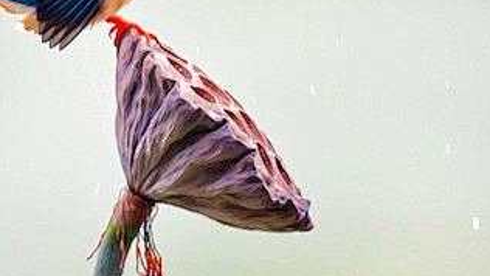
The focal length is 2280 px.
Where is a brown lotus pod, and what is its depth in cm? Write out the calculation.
Pixel: (196, 141)
Opposite edges: (113, 24), (284, 231)
Size in the image = sqrt((284 - 113)**2 + (231 - 24)**2) = 268 px
True size ~ 8.7 cm
Depth = focal length * true size / size in the image = 2280 * 8.7 / 268 = 74.0 cm
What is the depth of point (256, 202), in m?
0.732
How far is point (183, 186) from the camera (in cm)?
73.3
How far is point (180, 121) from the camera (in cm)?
73.0
